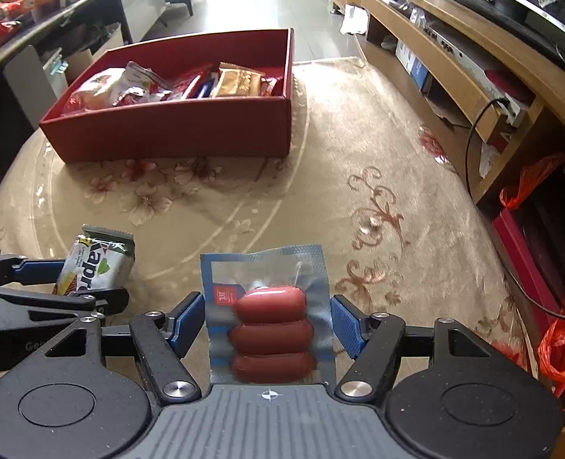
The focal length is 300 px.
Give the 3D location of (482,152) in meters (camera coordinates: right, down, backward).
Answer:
(0.432, -0.165, -0.529)

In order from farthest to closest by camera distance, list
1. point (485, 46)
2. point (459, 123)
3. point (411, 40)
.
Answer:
1. point (459, 123)
2. point (411, 40)
3. point (485, 46)

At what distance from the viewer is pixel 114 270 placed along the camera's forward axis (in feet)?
0.590

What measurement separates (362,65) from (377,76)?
0.034m

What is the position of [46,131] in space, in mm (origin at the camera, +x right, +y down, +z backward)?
(-264, -112, -247)

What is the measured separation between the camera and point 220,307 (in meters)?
0.133

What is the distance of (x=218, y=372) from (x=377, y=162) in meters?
0.240

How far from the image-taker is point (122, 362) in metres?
0.172

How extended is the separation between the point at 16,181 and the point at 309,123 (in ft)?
1.293

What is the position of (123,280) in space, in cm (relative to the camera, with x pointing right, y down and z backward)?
(-11.1, 3.5, -18.7)

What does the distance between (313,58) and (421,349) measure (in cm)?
111.3

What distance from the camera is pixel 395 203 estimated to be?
0.844 feet

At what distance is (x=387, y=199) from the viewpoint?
0.851 ft

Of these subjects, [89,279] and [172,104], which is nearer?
[89,279]

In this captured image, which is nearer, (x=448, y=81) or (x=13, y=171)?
(x=13, y=171)

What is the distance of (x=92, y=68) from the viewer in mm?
310

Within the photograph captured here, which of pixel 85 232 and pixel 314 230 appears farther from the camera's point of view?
pixel 314 230

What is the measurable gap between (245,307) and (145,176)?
0.211 meters

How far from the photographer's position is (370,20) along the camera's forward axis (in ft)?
2.484

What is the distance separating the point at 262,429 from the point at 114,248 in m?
0.183

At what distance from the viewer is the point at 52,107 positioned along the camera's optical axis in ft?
0.829

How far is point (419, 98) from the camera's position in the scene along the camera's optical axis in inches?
24.63

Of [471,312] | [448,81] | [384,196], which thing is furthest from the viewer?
[448,81]
